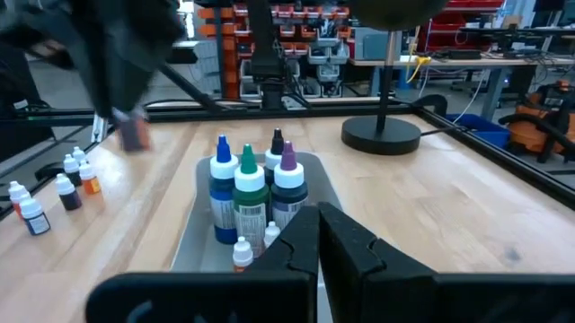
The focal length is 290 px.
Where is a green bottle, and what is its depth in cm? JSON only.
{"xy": [252, 189], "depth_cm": 25.7}
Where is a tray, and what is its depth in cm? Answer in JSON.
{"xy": [202, 255], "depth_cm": 29.3}
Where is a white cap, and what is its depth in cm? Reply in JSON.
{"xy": [243, 256], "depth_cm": 25.2}
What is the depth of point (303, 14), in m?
2.035
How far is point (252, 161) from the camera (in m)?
0.254
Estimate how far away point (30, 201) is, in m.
0.322
